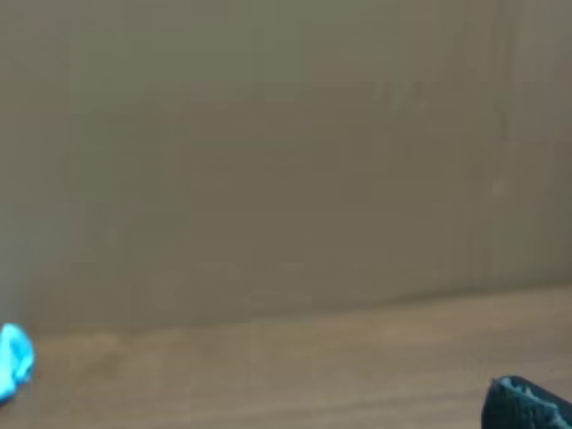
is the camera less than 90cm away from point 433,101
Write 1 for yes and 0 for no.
1
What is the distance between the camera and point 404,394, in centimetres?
Its depth is about 58.3cm.
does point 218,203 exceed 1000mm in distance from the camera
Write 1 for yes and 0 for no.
0
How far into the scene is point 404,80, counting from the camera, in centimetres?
The camera is 62.7cm from point 404,80.
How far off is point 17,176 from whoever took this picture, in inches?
Estimated at 22.6in.
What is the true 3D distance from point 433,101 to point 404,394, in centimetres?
roughly 28.6cm
